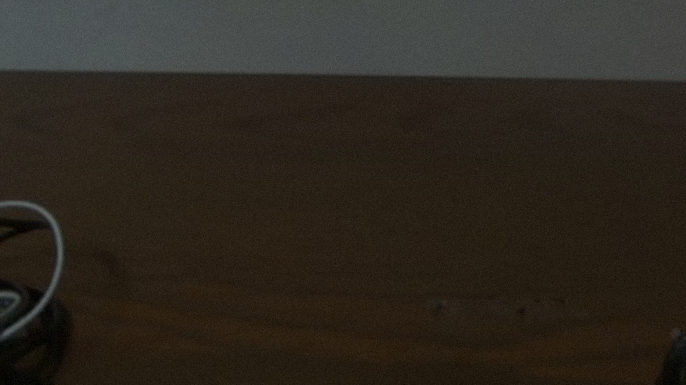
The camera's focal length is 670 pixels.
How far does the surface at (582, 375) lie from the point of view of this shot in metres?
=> 0.321 metres
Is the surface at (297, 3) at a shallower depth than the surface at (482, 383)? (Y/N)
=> N
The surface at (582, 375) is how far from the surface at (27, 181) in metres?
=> 0.383 metres
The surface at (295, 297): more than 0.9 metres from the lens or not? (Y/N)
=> N
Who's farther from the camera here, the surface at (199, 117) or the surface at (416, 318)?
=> The surface at (199, 117)
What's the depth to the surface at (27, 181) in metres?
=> 0.468 metres
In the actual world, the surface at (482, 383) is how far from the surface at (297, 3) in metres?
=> 0.388 metres
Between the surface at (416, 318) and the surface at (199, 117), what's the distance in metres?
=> 0.286 metres
